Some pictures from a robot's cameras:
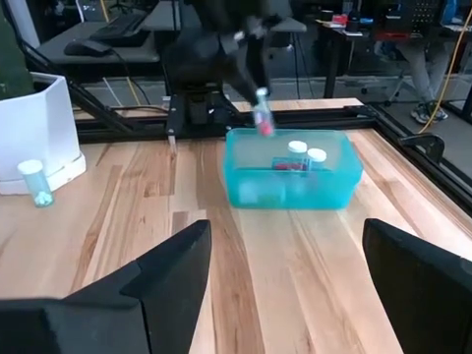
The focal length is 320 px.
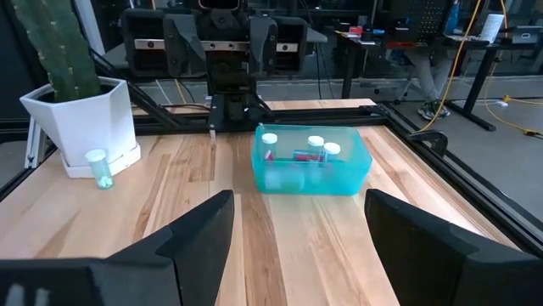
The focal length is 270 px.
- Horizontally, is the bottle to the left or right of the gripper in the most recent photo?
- left
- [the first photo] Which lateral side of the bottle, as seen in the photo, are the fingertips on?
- right
